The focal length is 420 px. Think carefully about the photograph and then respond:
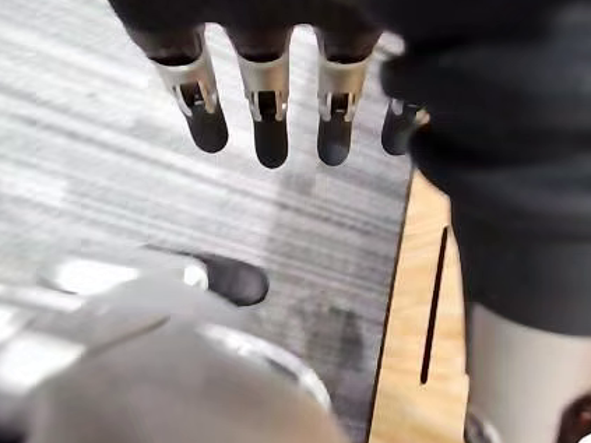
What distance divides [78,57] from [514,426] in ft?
2.48

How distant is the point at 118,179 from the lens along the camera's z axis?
0.65 m

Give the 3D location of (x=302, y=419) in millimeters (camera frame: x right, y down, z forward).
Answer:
(2, 66, 136)

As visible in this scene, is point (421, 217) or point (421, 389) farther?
point (421, 217)

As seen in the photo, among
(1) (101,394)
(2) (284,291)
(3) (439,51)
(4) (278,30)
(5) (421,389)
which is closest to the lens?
(3) (439,51)

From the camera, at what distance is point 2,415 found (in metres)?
0.11

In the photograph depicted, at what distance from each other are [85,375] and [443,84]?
0.13 m

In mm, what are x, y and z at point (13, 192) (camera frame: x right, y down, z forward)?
(-386, -38, 616)

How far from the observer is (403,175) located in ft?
2.48

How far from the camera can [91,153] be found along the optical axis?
2.134 feet

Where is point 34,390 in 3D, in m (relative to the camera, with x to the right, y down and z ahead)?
(-0.075, 0.049, 0.124)

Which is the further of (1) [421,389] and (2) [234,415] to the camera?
(1) [421,389]

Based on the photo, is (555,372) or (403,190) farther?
(403,190)

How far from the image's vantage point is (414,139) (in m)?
0.07

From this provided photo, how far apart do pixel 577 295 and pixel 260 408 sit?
0.10 meters

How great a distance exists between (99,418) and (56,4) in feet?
2.45

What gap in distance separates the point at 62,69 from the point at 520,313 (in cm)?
74.9

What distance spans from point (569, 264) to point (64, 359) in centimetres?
14.2

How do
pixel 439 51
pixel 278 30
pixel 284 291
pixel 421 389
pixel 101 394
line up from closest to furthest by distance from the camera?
pixel 439 51, pixel 278 30, pixel 101 394, pixel 421 389, pixel 284 291

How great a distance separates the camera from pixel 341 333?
667mm

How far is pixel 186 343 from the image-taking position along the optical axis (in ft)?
0.51

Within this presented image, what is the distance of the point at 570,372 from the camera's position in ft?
0.22

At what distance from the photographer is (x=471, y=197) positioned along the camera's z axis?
61 mm
